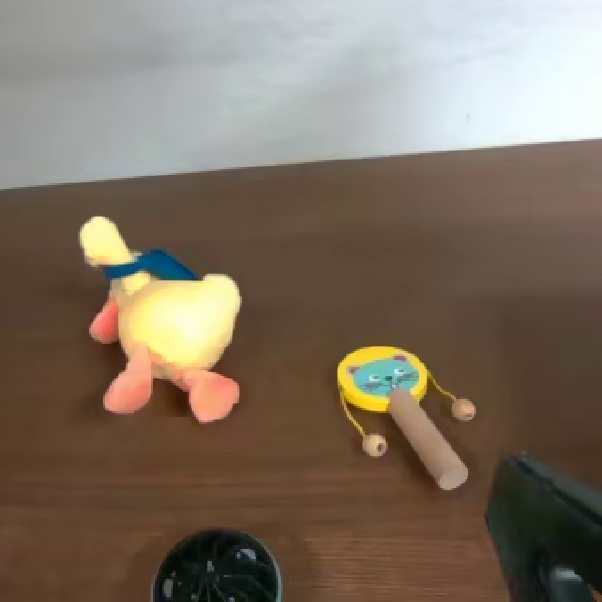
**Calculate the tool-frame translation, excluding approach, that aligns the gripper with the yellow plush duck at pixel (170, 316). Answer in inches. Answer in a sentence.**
The sideways and vertical offset from the gripper's axis to the yellow plush duck at pixel (170, 316) is 1.2 in to the left and 3.7 in down.

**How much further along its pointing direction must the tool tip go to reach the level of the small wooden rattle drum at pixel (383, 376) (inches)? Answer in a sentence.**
The gripper's remaining advance to be level with the small wooden rattle drum at pixel (383, 376) is 7.8 in.

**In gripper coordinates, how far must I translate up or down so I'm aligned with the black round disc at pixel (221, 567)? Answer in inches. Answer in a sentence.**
In the gripper frame, the vertical correction needed to align with the black round disc at pixel (221, 567) is 5.3 in down.

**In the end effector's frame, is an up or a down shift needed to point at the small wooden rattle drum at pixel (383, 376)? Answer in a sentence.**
In the tool frame, the vertical direction toward the small wooden rattle drum at pixel (383, 376) is down.

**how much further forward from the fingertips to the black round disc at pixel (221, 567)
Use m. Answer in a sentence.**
Measured along the approach axis, the fingertips are short of the black round disc at pixel (221, 567) by 0.089 m.

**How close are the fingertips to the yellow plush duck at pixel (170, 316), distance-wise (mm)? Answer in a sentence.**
Measured from the fingertips, the yellow plush duck at pixel (170, 316) is 243 mm away.

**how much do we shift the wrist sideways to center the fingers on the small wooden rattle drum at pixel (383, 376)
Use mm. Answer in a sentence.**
The TCP must translate sideways to align with the small wooden rattle drum at pixel (383, 376), by 92 mm to the right.

